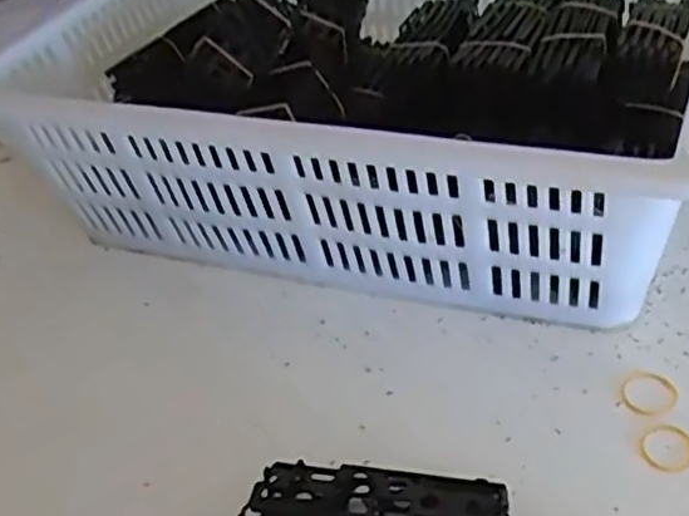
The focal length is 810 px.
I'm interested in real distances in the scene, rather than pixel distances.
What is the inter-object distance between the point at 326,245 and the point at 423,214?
3.41 inches

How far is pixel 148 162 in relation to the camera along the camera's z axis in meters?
0.542

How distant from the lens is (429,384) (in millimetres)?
483

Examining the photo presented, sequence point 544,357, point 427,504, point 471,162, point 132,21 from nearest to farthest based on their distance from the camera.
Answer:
point 427,504
point 471,162
point 544,357
point 132,21

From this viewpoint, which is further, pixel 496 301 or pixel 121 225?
pixel 121 225

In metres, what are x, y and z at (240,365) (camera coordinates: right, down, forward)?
(-0.067, 0.071, 0.536)

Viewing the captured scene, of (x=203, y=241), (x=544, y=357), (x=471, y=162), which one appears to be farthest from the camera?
(x=203, y=241)

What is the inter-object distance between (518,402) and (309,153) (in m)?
0.185

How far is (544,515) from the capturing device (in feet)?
1.298

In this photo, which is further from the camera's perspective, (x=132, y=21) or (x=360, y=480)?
(x=132, y=21)

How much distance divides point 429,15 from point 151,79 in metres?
0.231

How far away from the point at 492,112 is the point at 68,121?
0.277 metres

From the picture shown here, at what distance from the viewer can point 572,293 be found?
47.6cm

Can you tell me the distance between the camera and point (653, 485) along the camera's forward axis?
1.310 ft

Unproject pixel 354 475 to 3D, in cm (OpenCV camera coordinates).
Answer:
(0.5, 11.1, 40.9)

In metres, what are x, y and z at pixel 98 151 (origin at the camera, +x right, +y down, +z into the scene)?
(-0.157, -0.067, 0.548)

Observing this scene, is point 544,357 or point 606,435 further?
point 544,357

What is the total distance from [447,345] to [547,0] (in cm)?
31.0

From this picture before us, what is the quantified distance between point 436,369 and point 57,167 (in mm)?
320

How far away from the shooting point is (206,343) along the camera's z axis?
56.0 centimetres

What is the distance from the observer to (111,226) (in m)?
0.622

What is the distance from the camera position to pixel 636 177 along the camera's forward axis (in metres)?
0.396

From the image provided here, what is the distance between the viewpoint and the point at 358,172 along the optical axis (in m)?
0.464
